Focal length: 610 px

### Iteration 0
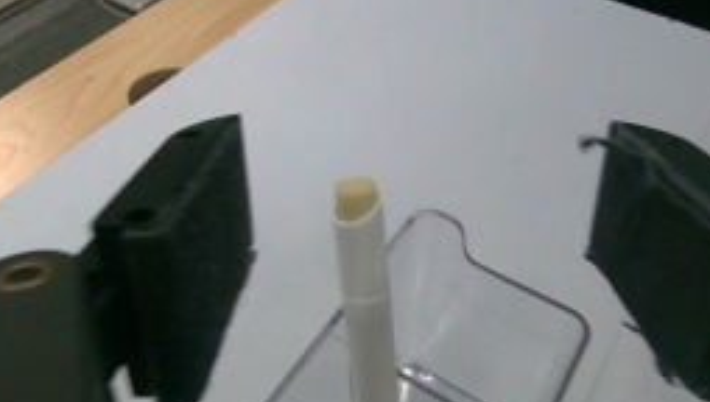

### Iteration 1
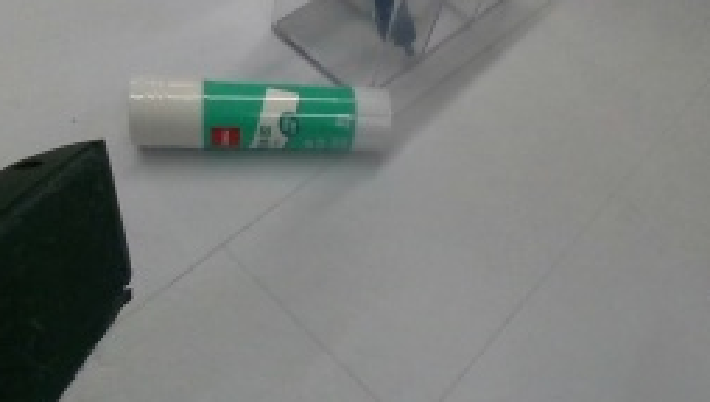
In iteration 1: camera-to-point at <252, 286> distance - 21.2 cm.
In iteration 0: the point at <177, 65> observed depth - 43.3 cm.
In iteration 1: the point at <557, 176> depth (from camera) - 26.3 cm.
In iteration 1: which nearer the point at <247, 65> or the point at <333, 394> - The point at <333, 394>.
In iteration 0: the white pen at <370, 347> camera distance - 15.8 cm.
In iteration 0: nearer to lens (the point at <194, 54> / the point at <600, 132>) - The point at <600, 132>.
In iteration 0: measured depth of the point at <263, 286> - 28.9 cm.
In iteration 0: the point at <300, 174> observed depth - 33.7 cm.
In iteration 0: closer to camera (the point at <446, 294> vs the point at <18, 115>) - The point at <446, 294>.
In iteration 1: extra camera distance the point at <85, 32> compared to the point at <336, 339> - 5.4 cm.
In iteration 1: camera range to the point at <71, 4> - 26.7 cm.
